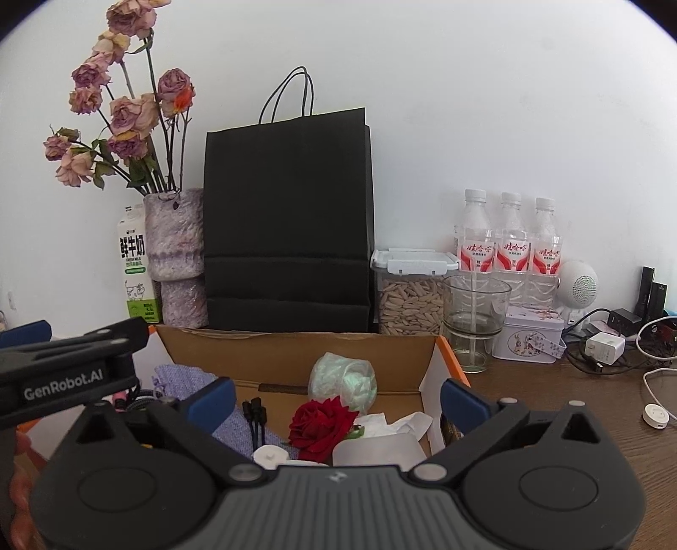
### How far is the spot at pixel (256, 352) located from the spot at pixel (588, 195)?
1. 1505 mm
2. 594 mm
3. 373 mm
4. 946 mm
2

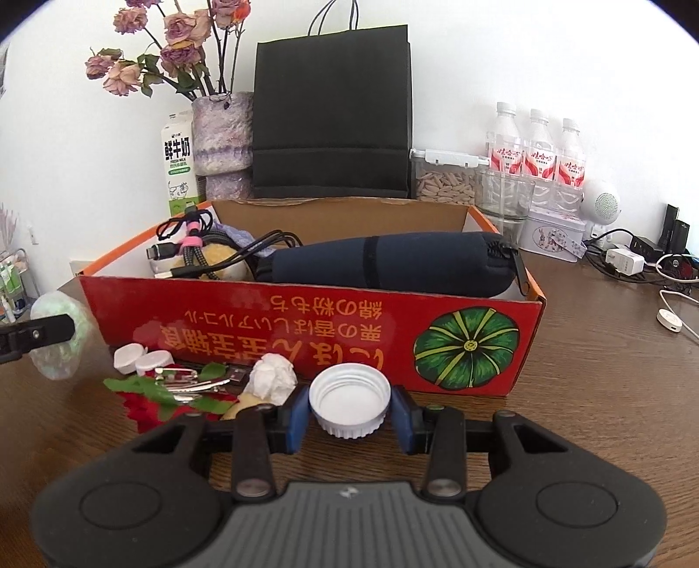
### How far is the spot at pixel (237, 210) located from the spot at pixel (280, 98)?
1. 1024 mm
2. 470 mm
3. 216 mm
3

